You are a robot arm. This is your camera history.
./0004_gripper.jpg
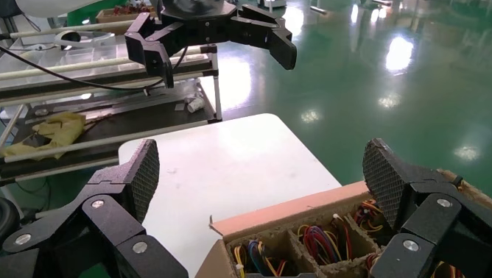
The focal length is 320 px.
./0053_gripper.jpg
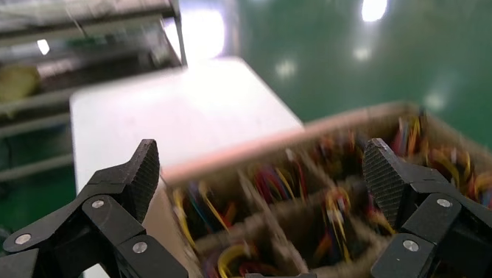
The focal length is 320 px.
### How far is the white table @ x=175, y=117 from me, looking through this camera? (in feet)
3.0 ft

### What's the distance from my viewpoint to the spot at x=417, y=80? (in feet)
7.3 ft

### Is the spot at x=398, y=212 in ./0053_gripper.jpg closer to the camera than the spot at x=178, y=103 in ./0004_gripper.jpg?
Yep

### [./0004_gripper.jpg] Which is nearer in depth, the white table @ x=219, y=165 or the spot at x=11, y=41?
The white table @ x=219, y=165

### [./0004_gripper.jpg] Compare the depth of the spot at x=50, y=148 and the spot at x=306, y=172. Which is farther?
The spot at x=50, y=148

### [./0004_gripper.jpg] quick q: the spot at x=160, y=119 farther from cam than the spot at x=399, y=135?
Nope

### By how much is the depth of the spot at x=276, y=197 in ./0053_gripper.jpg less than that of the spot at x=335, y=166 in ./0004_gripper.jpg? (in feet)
5.3 ft

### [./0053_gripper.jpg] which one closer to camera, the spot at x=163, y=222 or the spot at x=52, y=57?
The spot at x=163, y=222

